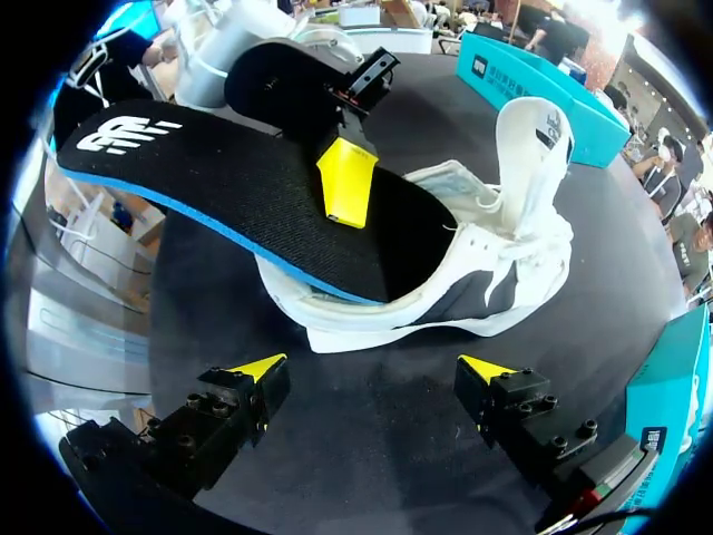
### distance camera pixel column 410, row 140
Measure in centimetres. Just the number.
29.9

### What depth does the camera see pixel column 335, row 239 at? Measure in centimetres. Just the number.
9.7

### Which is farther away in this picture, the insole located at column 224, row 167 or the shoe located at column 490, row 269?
shoe

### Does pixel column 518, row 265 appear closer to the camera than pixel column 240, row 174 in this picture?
no

